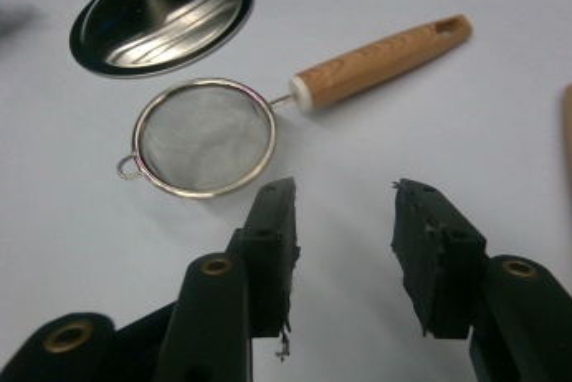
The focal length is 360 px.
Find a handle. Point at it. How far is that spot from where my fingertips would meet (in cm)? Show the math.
Where the fingertips would meet: pixel (338, 213), depth ≈ 11.2 cm
Handle: pixel (347, 73), depth ≈ 19.1 cm
Ahead = object depth − fingertip depth = 19.1 − 11.2 = 7.9 cm
Right of the fingertips ≈ 1.1 cm
Down from the fingertips ≈ -7.0 cm
Straight-line distance = √(ahead² + right² + down²) = √(7.9² + 1.1² + (-7.0)²) = 10.6 cm
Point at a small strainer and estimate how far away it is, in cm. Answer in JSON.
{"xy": [204, 133], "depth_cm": 20.3}
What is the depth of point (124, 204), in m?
0.193
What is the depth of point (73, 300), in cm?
16.8
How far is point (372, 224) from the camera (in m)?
0.171
